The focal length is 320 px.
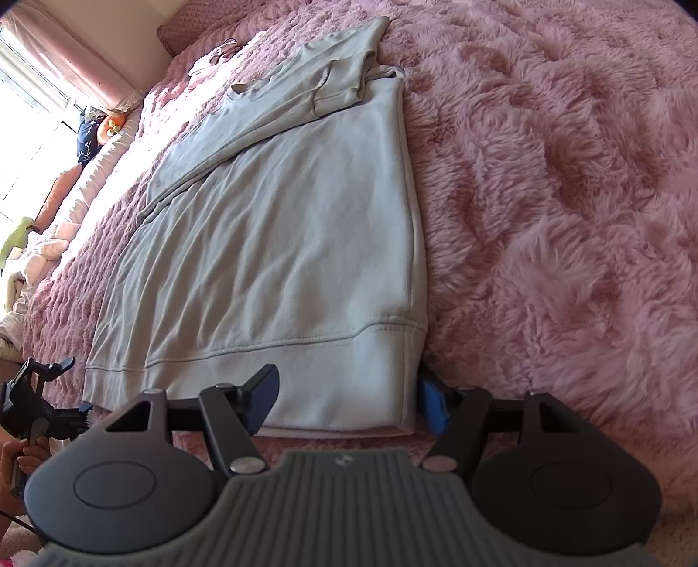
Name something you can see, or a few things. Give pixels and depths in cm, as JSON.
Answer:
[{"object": "pale grey-white sweatshirt", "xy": [284, 227], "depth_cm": 25.3}, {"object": "fluffy pink blanket", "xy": [545, 175], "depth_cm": 14.2}]

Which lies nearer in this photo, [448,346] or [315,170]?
[448,346]

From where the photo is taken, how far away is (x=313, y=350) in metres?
0.19

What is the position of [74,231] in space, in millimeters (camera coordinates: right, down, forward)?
(-1135, -267, 1015)

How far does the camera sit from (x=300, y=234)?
238 mm

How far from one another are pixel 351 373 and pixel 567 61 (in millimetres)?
273

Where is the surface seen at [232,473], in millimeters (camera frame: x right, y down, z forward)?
(-21, 35, 54)

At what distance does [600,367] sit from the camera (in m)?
0.10

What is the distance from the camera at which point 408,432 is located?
0.14 m

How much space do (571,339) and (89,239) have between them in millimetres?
1052

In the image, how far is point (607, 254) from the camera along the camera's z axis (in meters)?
0.11

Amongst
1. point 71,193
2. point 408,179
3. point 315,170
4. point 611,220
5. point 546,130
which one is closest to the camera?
point 611,220

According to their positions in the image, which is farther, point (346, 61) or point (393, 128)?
point (346, 61)

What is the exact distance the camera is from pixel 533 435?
0.06 metres

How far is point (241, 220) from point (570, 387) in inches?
11.04

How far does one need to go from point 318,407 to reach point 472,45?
0.32m

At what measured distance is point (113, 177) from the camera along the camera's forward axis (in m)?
1.03

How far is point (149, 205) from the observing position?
46.9 cm
